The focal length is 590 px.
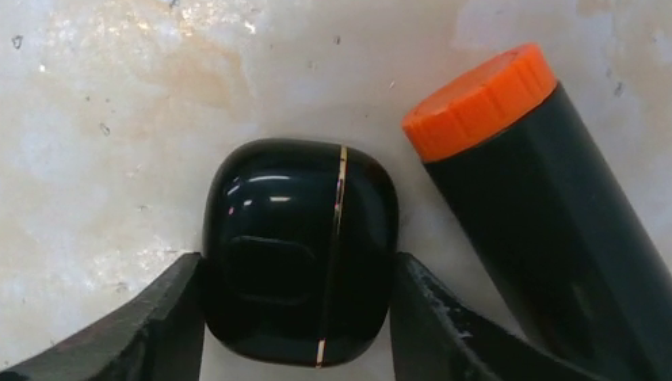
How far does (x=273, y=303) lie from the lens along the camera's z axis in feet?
0.42

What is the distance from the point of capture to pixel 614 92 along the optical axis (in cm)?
14.4

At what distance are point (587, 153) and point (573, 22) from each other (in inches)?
1.49

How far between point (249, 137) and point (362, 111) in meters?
0.03

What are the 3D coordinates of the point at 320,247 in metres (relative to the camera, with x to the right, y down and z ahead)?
(-0.003, 0.012, 0.127)

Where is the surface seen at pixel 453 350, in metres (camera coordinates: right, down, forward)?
(0.017, 0.024, 0.088)

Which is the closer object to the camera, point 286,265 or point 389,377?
point 286,265

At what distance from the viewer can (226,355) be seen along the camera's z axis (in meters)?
0.16

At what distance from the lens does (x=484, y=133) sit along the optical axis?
0.11m

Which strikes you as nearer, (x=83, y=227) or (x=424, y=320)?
(x=424, y=320)

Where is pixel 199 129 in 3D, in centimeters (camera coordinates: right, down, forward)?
(-3.3, -1.5, 14.3)

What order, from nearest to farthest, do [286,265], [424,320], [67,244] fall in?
[424,320] → [286,265] → [67,244]

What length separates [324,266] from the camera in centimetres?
12.8

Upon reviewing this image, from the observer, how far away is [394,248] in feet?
0.45

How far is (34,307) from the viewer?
0.15 metres

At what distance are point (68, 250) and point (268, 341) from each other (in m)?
0.06

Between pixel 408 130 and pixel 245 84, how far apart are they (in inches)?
1.66

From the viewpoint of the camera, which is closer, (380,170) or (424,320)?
(424,320)

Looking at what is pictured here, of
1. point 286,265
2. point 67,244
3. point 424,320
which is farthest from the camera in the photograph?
point 67,244

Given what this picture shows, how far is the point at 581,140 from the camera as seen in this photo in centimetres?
12.0

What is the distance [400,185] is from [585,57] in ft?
0.18

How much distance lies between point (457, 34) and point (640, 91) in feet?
0.15

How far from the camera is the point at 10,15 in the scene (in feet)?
0.45
